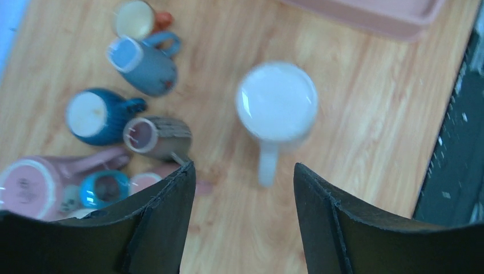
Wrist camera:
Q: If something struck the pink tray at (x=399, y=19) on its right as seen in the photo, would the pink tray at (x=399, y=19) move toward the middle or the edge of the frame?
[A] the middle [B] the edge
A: A
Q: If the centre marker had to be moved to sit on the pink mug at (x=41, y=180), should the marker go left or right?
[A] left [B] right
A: A
